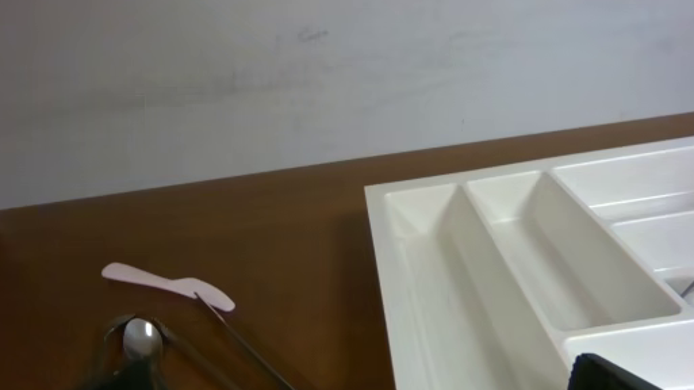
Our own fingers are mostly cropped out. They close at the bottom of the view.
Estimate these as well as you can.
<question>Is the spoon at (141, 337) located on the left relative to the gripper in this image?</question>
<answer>yes</answer>
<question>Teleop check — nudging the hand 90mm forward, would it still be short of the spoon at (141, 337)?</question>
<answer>yes</answer>
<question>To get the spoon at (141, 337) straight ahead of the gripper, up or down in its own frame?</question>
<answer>down</answer>
